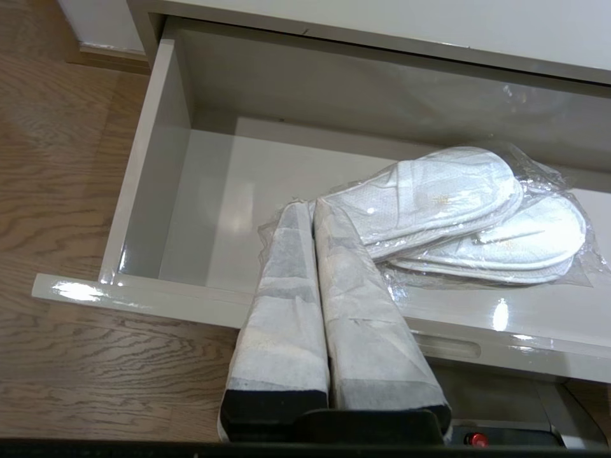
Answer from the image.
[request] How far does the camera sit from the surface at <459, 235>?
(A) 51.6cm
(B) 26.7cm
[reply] (A) 51.6cm
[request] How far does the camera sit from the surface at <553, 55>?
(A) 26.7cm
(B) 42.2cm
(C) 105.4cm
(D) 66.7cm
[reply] (B) 42.2cm
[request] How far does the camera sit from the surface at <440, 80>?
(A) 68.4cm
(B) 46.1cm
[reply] (B) 46.1cm
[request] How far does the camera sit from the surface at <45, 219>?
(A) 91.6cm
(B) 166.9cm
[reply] (A) 91.6cm
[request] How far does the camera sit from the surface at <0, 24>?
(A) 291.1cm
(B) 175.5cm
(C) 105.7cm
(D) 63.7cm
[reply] (C) 105.7cm
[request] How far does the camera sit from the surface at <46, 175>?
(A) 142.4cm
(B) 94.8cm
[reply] (B) 94.8cm
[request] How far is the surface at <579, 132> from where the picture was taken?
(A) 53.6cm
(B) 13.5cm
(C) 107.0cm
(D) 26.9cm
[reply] (A) 53.6cm
